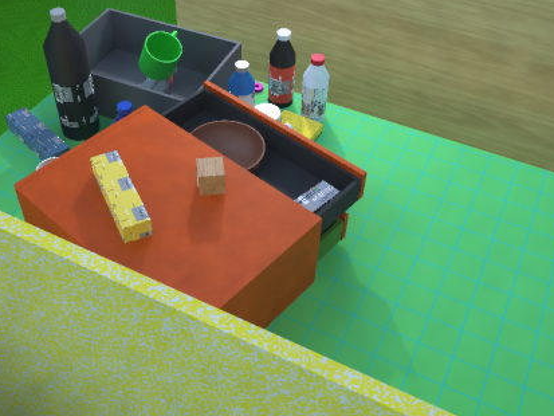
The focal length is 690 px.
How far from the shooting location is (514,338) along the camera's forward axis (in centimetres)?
123.5

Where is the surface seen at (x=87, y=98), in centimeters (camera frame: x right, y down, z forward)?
(-41.7, -24.0, 147.4)

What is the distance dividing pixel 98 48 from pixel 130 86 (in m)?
0.297

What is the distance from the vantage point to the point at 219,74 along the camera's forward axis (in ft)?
5.101

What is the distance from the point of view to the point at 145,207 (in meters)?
1.169

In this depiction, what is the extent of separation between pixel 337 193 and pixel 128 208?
0.387 metres

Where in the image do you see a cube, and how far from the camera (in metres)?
[211, 176], 1.163 metres

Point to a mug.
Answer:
(162, 51)

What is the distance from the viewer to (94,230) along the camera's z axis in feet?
3.705

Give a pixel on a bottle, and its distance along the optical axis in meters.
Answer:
(314, 89), 1.539 meters

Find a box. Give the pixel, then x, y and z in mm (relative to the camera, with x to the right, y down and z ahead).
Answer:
(35, 134), at (-537, -162, 1485)

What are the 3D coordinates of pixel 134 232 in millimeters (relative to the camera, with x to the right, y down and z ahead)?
(-231, 40, 1104)

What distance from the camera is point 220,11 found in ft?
6.665

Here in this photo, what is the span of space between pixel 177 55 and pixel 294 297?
26.79 inches

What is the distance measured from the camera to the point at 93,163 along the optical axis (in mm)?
1183

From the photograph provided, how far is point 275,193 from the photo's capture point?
1.204 meters

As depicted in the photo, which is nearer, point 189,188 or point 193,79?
point 189,188

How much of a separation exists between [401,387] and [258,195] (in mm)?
394

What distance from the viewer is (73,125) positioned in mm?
1505
